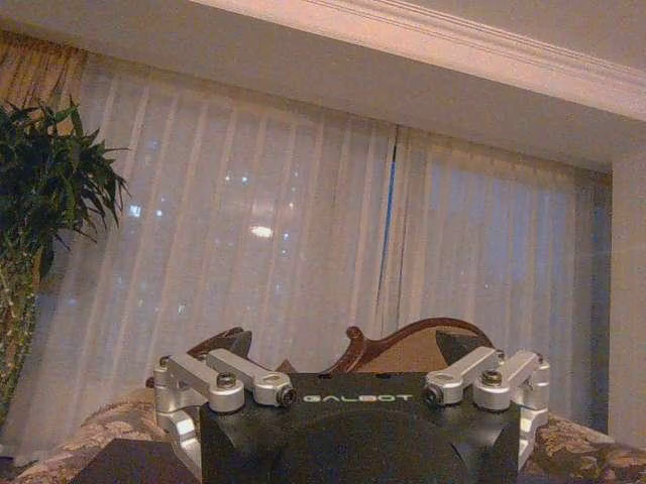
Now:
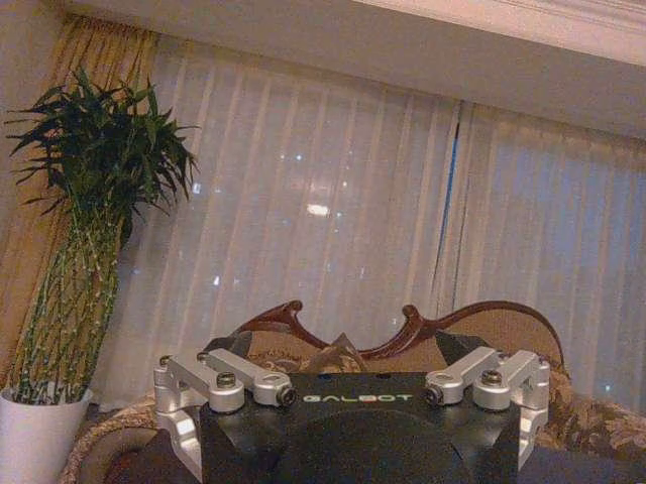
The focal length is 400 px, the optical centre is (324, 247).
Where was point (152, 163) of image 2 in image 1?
[76, 187]
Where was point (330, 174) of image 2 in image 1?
[272, 196]
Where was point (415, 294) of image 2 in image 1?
[359, 315]
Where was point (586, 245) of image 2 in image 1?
[517, 260]
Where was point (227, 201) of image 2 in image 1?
[163, 225]
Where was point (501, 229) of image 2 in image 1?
[439, 247]
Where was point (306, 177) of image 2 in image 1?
[247, 200]
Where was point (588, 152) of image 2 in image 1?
[514, 173]
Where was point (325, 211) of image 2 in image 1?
[267, 233]
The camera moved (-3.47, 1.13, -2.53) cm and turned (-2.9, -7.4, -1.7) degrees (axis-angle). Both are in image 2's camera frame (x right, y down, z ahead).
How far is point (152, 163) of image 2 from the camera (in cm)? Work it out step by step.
Same point in image 1: (76, 187)
Lens distortion: small
Corrected for the turn = (76, 187) rotated by (2.9, 7.4, 1.7) degrees = (143, 165)
Shift in x = 143 - 152 = -9 px, too small to triangulate
Depth by eye ≈ 177.3 cm
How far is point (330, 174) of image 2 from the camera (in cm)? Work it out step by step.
Same point in image 1: (272, 196)
Lens distortion: small
Corrected for the turn = (272, 196) rotated by (2.9, 7.4, 1.7) degrees = (326, 175)
Shift in x = 326 - 330 = -4 px, too small to triangulate
Depth by eye ≈ 262.3 cm
